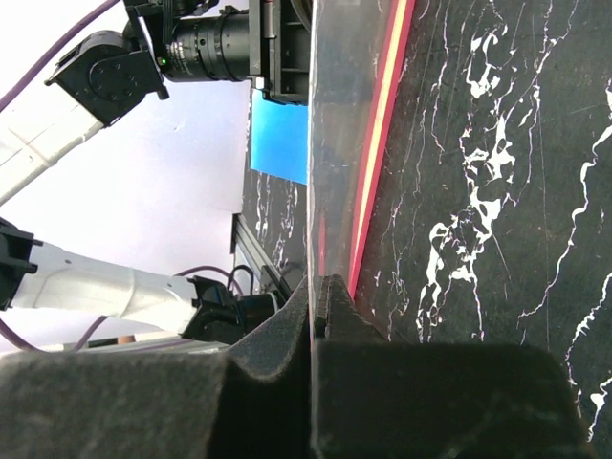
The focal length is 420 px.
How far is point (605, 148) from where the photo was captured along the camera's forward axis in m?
0.193

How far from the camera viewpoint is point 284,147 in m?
0.602

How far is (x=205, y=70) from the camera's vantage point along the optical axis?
394 millimetres

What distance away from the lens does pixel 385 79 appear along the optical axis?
1.159 ft

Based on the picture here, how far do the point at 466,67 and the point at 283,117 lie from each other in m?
0.360

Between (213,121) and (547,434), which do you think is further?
(213,121)

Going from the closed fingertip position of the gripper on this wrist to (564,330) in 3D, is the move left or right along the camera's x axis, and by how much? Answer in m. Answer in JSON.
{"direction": "right", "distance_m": 0.138}

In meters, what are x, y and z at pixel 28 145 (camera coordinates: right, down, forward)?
(-0.246, -0.074, 0.390)

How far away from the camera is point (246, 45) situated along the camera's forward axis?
36.8cm

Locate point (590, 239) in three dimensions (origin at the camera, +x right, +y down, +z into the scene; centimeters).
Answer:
(14.7, 0.5, 20.1)

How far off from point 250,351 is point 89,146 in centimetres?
78.1

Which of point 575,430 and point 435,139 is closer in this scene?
point 575,430

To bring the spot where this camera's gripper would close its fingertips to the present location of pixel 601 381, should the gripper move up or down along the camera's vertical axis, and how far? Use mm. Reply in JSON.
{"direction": "down", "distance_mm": 59}

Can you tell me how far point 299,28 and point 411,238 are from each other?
0.665ft

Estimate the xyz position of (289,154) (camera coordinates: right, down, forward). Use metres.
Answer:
(-0.022, -0.105, 0.587)

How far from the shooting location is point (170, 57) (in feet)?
1.289

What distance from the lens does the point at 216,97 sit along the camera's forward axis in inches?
30.82

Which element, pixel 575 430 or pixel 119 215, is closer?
pixel 575 430

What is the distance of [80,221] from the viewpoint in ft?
2.612

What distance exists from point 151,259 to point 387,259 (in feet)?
2.069

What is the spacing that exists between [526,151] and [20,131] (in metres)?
0.409

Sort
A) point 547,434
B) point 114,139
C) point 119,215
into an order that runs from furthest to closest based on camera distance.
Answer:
point 119,215 > point 114,139 > point 547,434

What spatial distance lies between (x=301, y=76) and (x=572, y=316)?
28.2 cm

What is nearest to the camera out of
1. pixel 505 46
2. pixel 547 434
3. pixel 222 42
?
pixel 547 434

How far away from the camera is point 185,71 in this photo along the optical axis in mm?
399

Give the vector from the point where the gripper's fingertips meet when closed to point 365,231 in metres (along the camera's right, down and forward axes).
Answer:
(0.054, -0.017, 0.259)

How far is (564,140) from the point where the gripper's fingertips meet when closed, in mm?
164
